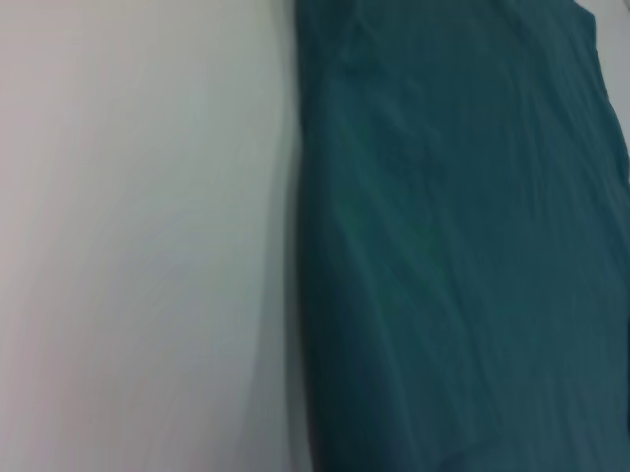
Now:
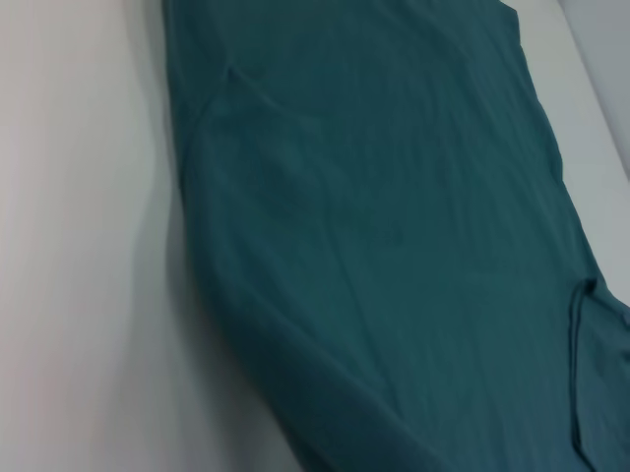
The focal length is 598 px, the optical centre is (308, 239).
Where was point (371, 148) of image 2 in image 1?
[464, 119]
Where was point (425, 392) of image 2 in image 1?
[505, 351]
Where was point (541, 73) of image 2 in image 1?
[612, 79]
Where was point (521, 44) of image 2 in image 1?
[595, 48]
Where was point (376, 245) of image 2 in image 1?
[466, 208]
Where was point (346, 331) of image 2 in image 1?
[440, 279]
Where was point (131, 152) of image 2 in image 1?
[270, 82]
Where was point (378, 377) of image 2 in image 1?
[466, 326]
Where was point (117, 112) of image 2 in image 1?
[260, 44]
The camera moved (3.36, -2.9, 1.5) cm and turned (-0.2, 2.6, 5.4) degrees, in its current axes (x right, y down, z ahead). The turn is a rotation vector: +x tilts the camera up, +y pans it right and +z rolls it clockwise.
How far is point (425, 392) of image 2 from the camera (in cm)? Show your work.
In image 1: (505, 351)
Lens distortion: small
Corrected for the turn = (505, 351) rotated by (0.2, -2.6, -5.4) degrees = (485, 330)
Parallax in y = 330 - 392 = -62 px
Pixels from centre = 330 - 239 = 91 px
Depth = (focal length * move down - pixels from centre * move ahead) / parallax = (598 * (-2.9) - 91 * 1.5) / (-62) = (-1734.2 - 136.5) / (-62) = -1870.7 / (-62) = 30.2 cm
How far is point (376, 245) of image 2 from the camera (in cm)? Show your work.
In image 1: (466, 208)
Lens distortion: small
Corrected for the turn = (466, 208) rotated by (0.2, -2.6, -5.4) degrees = (434, 193)
Parallax in x = 434 - 376 = 58 px
Pixels from centre = 434 - 308 = 126 px
Depth = (focal length * move right - pixels from centre * move ahead) / parallax = (598 * 3.36 - 126 * 1.5) / 58 = (2009.28 - 189) / 58 = 1820.28 / 58 = 31.4 cm
